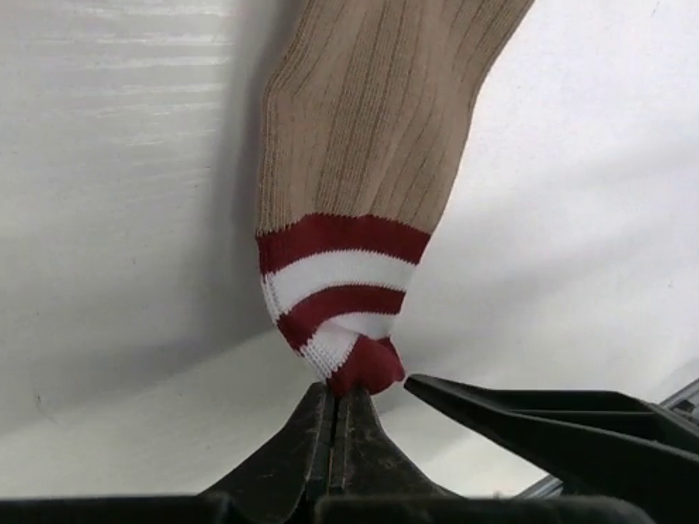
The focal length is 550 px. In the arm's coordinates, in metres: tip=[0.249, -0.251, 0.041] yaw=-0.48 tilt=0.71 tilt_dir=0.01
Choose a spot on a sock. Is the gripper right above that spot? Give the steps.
Sock: at (374, 85)
Spot straight below the gripper: (277, 340)
Error right in the image: about 0.031 m
Error up in the image: about 0.071 m
Image right, in the arm's axes = (cos(yaw), sin(yaw)) = (cos(-0.48), sin(-0.48)) = (0.887, -0.462)
Image up, in the arm's axes = (-sin(yaw), cos(yaw)) = (0.462, 0.887)
Move = error right * image right + error up * image up = 0.031 * (0.887, -0.462) + 0.071 * (0.462, 0.887) = (0.060, 0.049) m
New position = tip + move = (0.249, -0.251) + (0.060, 0.049) = (0.309, -0.202) m
Distance to move = sqrt(0.060^2 + 0.049^2) = 0.077 m
Lined up (within 0.02 m)? 0.077 >= 0.02, so no
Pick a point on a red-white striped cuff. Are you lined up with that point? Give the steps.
Red-white striped cuff: at (336, 273)
Spot straight below the gripper: (277, 340)
Error right in the image: about 0.013 m
Error up in the image: about 0.024 m
Image right, in the arm's axes = (cos(yaw), sin(yaw)) = (cos(-0.48), sin(-0.48)) = (0.887, -0.462)
Image up, in the arm's axes = (-sin(yaw), cos(yaw)) = (0.462, 0.887)
Move = error right * image right + error up * image up = 0.013 * (0.887, -0.462) + 0.024 * (0.462, 0.887) = (0.023, 0.015) m
New position = tip + move = (0.249, -0.251) + (0.023, 0.015) = (0.272, -0.236) m
Distance to move = sqrt(0.023^2 + 0.015^2) = 0.027 m
Lined up (within 0.02 m)? 0.027 >= 0.02, so no
